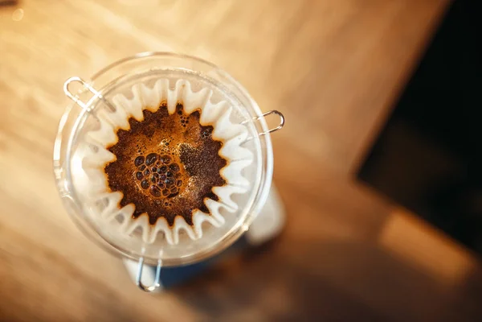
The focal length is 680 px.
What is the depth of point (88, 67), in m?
0.39
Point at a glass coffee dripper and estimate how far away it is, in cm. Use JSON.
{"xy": [87, 120], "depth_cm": 36.6}
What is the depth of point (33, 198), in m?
0.39
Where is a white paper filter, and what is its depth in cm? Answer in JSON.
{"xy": [135, 111], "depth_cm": 36.0}
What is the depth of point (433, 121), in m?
0.46
